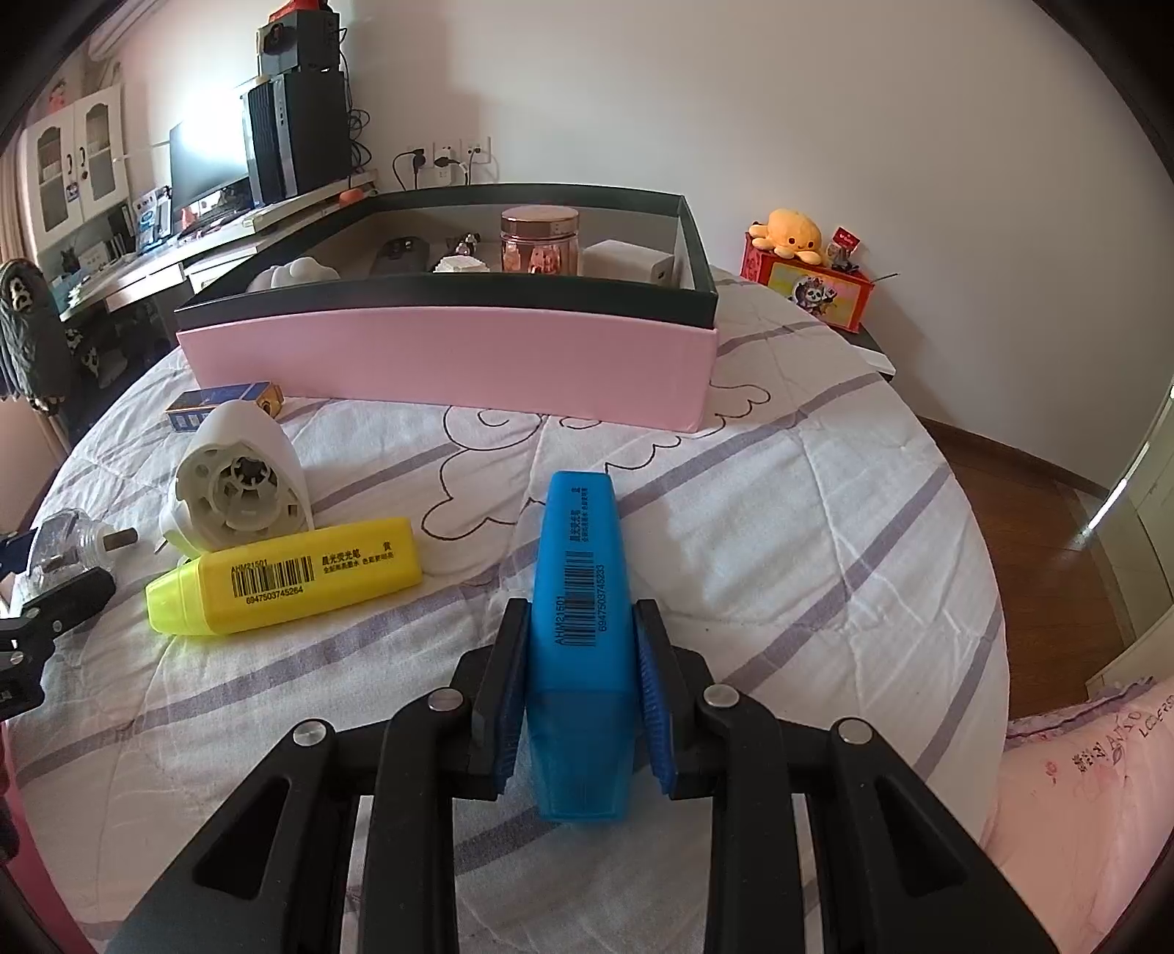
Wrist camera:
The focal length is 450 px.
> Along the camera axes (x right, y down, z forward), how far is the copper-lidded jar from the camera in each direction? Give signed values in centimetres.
(-2.1, -14.8, 22.0)
